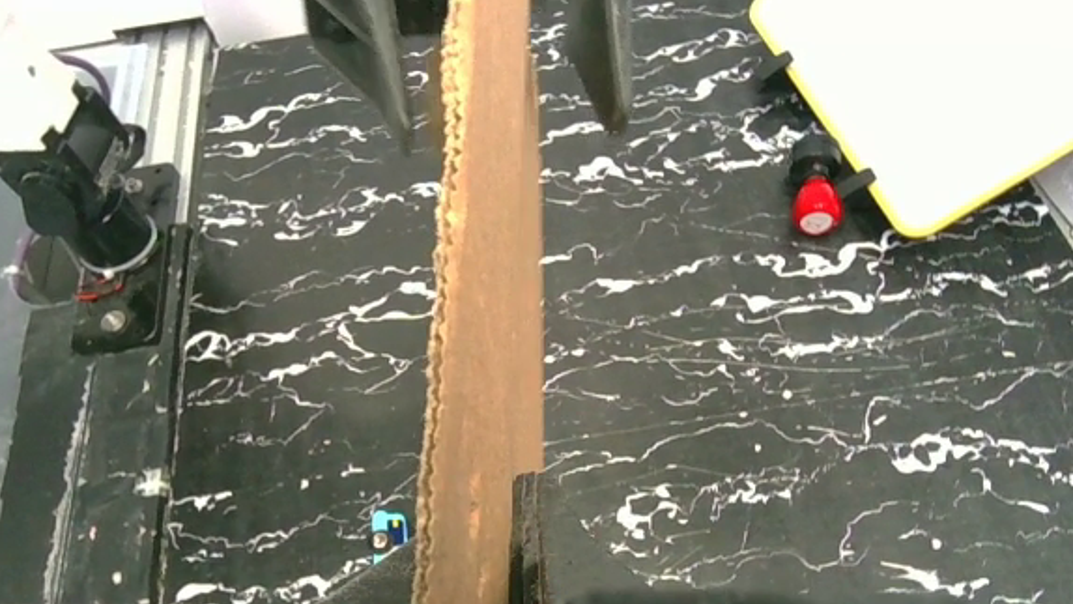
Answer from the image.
**Question:** Ignore everything else; how wide is the small red knob?
**Answer:** Around 4 centimetres, I'd say.

**Question:** If I'm looking through this camera, how far away is the small red knob?
**Answer:** It's about 56 centimetres away.

